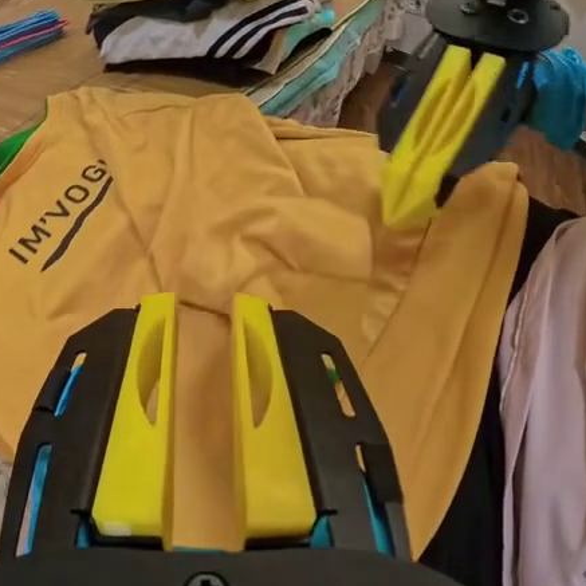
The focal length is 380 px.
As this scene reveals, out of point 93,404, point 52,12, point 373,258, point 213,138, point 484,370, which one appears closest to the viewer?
point 93,404

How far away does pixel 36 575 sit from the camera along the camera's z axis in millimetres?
38

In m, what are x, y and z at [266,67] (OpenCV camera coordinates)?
(-0.027, -0.320, 0.485)

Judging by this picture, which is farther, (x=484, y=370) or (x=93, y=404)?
(x=484, y=370)

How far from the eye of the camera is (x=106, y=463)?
2.54 inches

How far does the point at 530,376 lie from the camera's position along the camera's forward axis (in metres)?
0.201

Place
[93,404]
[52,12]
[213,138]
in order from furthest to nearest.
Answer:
[52,12] → [213,138] → [93,404]

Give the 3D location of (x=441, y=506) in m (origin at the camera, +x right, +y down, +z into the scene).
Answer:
(0.088, 0.117, 0.187)

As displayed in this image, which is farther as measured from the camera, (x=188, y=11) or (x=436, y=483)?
(x=188, y=11)

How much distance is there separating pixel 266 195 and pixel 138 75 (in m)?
0.357

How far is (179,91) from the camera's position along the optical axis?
48.1 cm

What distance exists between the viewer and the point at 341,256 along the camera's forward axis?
314mm

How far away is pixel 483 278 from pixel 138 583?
0.294m

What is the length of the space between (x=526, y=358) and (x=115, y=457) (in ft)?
0.759

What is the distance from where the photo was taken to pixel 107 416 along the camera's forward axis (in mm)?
73

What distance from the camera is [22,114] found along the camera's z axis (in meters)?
0.439

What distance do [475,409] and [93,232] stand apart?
1.139 feet

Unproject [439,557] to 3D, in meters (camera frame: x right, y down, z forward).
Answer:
(0.089, 0.146, 0.177)

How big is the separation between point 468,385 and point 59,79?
701mm

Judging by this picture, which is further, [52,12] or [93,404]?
[52,12]

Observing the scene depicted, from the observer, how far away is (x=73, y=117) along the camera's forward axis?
1.353 ft

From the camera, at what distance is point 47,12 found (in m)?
0.539

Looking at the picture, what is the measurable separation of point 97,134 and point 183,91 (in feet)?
0.490
